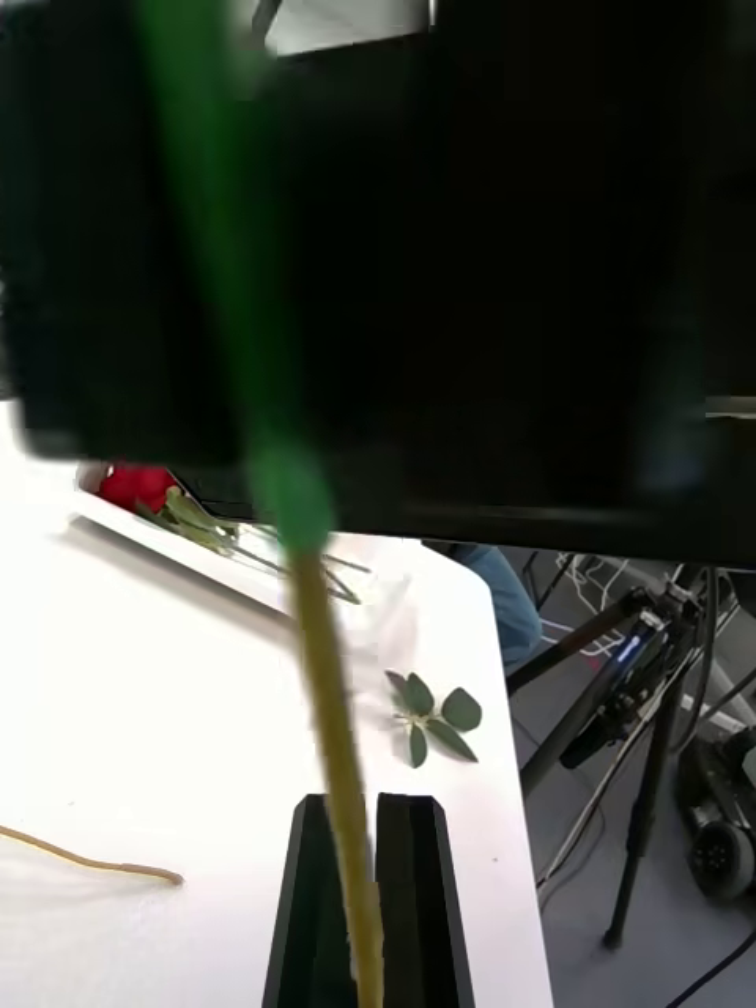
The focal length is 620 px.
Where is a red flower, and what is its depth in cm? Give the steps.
Location: (125, 484)
Edge pixels: (100, 484), (166, 491)
Size in pixels = sqrt((166 - 100)**2 + (491 - 484)**2) = 66 px
True size ~ 6.8 cm
Distance from the camera = focal length * true size / size in pixels = 620 * 6.8 / 66 = 63.9 cm
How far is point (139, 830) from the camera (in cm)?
37.5
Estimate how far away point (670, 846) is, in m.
1.903
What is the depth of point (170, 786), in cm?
41.3
